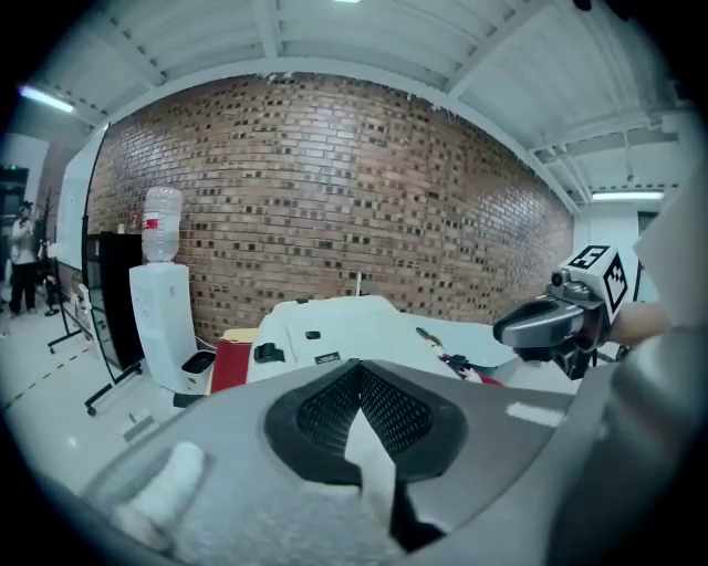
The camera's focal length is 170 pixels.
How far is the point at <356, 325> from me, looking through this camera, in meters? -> The point at <356, 325> sits about 0.34 meters away.
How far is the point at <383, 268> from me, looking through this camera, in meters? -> The point at <383, 268> sits about 1.14 meters away.
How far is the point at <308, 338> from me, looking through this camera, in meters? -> The point at <308, 338> sits about 0.29 meters away.
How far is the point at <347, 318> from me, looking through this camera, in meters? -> The point at <347, 318> sits about 0.35 meters away.
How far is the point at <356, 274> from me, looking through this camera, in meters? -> The point at <356, 274> sits about 1.12 meters away.
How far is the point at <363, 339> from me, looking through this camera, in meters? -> The point at <363, 339> sits about 0.31 meters away.
